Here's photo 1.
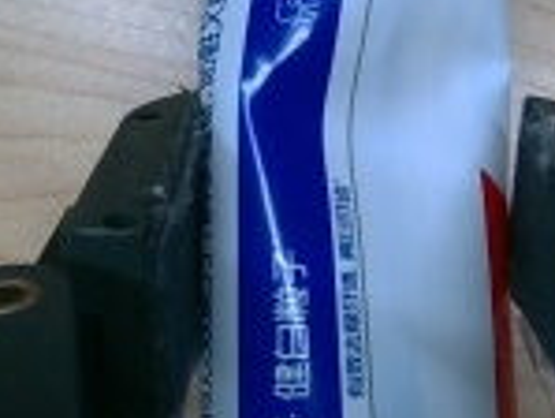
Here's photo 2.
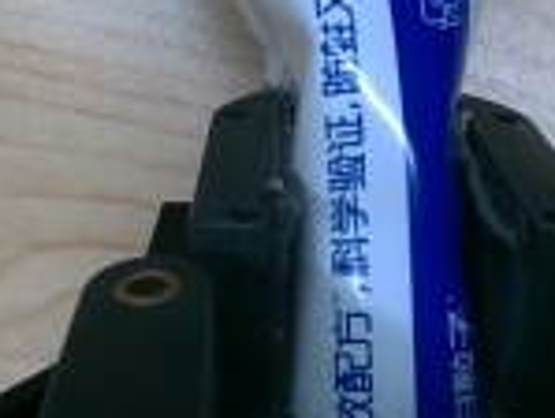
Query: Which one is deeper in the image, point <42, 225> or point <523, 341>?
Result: Point <42, 225>
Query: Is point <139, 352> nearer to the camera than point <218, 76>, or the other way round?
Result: Point <139, 352>
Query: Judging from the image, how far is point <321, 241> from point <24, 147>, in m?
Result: 0.059 m
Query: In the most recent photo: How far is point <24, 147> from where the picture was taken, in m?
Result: 0.121 m
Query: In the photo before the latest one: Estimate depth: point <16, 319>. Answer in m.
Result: 0.069 m
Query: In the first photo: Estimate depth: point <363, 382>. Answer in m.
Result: 0.087 m
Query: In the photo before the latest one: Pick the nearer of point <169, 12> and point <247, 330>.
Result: Point <247, 330>
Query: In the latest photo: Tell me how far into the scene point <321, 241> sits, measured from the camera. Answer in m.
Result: 0.082 m
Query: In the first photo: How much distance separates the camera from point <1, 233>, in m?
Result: 0.128 m
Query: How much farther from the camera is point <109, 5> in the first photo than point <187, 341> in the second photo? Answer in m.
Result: 0.069 m
